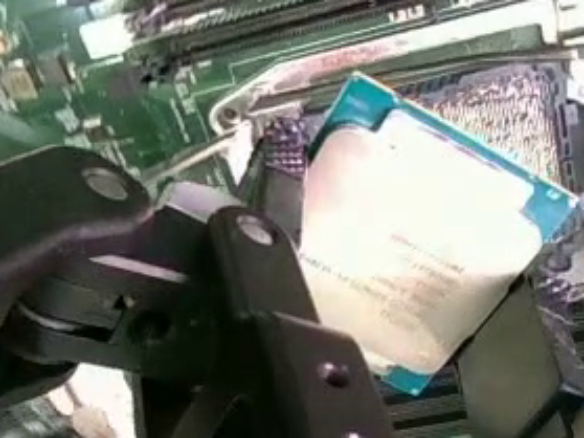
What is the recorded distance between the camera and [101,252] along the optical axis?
10.0 cm

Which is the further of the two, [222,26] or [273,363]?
[222,26]

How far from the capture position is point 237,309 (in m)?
0.094

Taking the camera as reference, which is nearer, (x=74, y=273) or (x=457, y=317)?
(x=74, y=273)

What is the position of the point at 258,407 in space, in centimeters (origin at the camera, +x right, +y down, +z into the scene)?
(-0.3, 1.9, 8.3)

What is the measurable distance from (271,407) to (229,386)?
1.2 centimetres

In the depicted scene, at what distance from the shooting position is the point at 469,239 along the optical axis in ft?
0.471

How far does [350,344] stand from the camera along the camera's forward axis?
91 mm

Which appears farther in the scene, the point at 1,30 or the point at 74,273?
the point at 1,30

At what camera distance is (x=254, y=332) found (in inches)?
3.53

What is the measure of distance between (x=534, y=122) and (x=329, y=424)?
0.435 feet

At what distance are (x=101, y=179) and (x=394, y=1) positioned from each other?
0.097 metres

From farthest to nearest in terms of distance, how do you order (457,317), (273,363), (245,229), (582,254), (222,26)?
(582,254), (222,26), (457,317), (245,229), (273,363)

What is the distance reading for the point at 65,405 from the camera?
0.248 m

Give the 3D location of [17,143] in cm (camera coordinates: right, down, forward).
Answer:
(-6.7, -1.8, 20.9)

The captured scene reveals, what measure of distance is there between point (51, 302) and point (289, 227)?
3.7cm

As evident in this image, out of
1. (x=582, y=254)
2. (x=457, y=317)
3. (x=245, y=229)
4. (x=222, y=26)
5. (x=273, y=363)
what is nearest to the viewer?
(x=273, y=363)

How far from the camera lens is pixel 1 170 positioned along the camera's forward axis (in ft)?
0.321

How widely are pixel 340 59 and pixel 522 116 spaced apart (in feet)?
0.142

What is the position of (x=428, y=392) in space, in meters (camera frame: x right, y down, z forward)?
(0.039, 0.050, 0.235)

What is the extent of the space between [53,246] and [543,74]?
12.9 centimetres

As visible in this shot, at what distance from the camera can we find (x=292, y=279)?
10.4cm

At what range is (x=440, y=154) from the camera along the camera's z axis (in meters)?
0.138
